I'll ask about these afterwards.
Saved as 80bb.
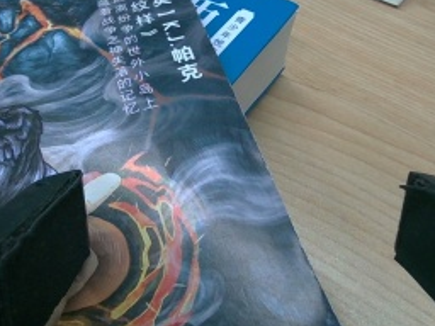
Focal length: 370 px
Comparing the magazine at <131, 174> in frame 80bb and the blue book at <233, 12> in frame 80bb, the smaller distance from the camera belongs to the magazine.
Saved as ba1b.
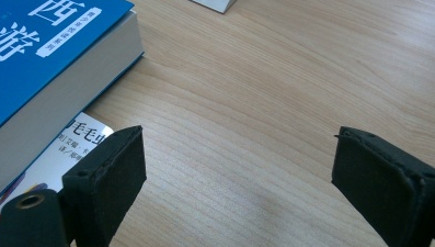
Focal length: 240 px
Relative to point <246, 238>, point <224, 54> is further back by 6.5 centimetres.
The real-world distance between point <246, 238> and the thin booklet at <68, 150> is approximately 11.3 centimetres.
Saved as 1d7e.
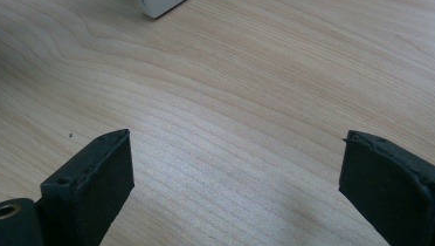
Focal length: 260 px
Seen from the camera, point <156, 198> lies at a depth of 12.5 centimetres.
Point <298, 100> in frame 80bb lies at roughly 18.6 centimetres from the camera.
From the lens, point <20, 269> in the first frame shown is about 6.2 centimetres away.
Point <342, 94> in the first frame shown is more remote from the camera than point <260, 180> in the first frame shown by 8.0 centimetres.
